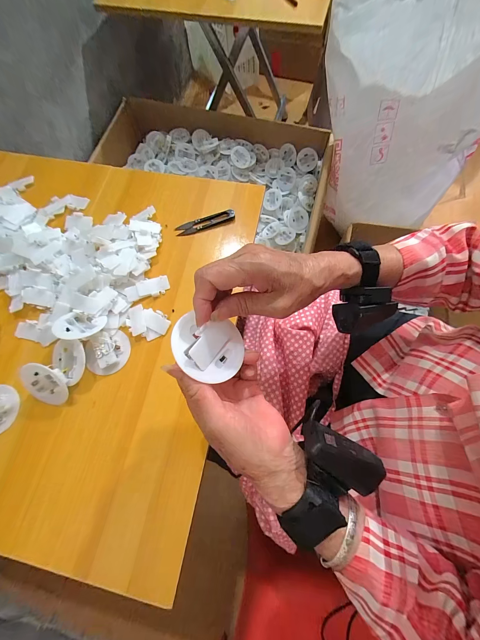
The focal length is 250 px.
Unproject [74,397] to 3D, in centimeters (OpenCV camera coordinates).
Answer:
(-23.2, 10.9, 35.4)

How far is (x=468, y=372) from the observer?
0.264m

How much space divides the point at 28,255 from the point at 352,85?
0.753 m

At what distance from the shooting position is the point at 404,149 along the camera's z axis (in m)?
0.664

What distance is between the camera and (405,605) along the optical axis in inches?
7.25

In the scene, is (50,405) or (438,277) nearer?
(438,277)

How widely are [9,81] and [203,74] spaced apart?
0.982 m

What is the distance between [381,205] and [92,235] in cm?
76.4

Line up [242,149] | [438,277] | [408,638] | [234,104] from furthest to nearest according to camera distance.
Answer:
[234,104], [242,149], [438,277], [408,638]

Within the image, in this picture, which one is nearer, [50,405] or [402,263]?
[402,263]

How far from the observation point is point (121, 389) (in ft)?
1.161

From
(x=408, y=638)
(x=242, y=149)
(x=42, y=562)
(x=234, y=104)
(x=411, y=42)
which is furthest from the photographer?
(x=234, y=104)

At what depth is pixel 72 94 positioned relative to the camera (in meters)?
0.652

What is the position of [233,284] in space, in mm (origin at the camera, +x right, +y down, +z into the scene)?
(-5, -28, 198)

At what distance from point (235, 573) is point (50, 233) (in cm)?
93.5

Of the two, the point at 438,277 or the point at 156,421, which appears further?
the point at 156,421

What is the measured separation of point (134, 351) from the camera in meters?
0.368

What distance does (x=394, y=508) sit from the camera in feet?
0.863

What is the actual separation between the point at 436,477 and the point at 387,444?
0.163 feet

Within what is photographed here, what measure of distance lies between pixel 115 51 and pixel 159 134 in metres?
0.237

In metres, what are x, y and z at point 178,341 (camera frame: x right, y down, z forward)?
(-0.051, 0.018, 0.210)

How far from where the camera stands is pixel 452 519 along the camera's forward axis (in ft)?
0.728

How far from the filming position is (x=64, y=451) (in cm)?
33.2
